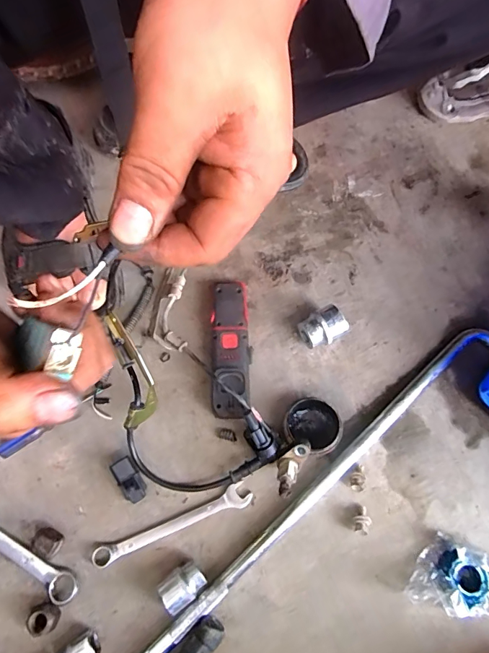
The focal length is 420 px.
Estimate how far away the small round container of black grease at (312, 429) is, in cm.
42.7
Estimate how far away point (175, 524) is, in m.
0.39
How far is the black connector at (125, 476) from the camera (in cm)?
40.3
